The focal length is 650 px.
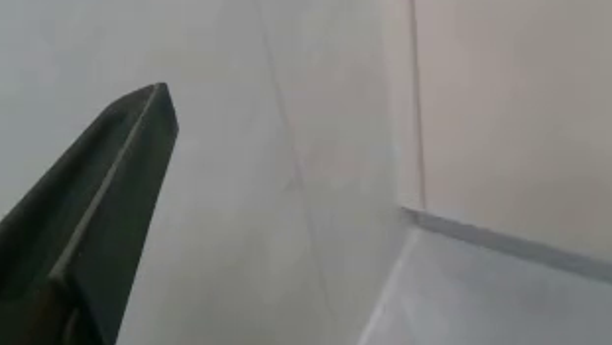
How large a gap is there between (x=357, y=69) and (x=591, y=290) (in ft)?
1.487

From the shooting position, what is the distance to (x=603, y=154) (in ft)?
1.975

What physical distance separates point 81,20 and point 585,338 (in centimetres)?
70.0

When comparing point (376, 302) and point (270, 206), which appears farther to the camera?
point (376, 302)

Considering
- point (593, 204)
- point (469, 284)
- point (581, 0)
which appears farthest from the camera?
point (469, 284)

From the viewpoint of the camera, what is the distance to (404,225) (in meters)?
0.910

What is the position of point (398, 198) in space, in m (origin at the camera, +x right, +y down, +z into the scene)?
(0.124, 0.033, 0.855)

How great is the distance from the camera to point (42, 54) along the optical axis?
320mm

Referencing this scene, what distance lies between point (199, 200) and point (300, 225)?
0.164 meters

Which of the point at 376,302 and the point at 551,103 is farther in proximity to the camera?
the point at 376,302

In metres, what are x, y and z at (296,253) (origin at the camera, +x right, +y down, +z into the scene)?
(-0.008, 0.074, 0.616)

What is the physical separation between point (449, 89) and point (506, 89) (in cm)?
6.9

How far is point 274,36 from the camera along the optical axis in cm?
48.8

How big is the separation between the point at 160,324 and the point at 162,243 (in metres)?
0.063

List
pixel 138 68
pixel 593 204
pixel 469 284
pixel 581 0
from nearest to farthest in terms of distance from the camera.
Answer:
pixel 138 68
pixel 581 0
pixel 593 204
pixel 469 284

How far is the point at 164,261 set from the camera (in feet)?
1.457

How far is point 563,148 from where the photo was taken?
0.623m

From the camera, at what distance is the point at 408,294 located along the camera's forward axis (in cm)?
89.3

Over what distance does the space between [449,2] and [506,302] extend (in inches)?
17.26

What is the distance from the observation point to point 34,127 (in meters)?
0.327

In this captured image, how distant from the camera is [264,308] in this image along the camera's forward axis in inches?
23.31

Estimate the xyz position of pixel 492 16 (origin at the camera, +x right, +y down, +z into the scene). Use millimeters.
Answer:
(165, -137, 548)

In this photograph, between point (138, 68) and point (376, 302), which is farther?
point (376, 302)
